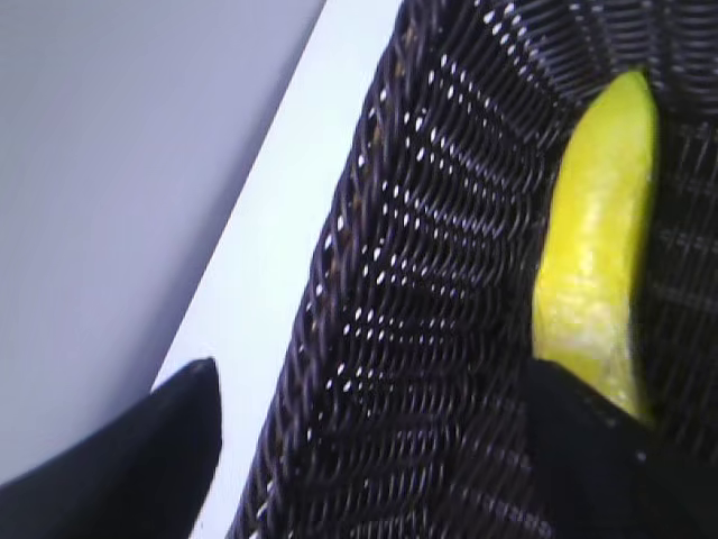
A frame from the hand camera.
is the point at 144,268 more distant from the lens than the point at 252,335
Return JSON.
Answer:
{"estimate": true}
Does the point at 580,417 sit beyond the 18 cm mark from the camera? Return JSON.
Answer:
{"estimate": false}
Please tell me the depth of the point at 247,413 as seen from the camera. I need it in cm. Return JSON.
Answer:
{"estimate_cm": 30.2}
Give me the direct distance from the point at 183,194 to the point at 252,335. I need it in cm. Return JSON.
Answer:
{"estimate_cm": 12.6}
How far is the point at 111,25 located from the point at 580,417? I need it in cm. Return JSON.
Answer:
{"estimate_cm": 34.1}
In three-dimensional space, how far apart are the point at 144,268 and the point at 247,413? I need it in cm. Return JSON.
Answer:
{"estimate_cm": 13.6}
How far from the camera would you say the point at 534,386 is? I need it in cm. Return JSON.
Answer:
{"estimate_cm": 11.2}
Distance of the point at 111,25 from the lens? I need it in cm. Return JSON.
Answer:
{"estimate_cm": 33.1}
